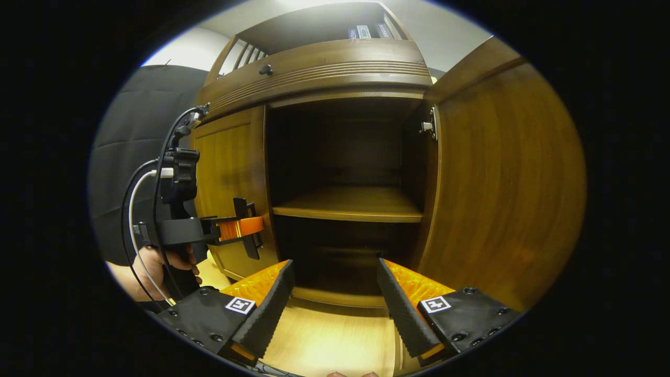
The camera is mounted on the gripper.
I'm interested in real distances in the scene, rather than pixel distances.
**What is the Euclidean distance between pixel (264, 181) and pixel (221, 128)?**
Close to 17.0 centimeters.

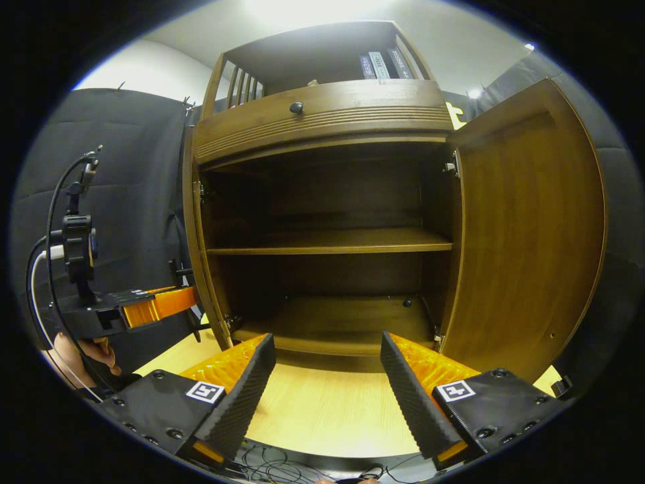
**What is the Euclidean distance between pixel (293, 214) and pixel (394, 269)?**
Close to 42.3 centimeters.

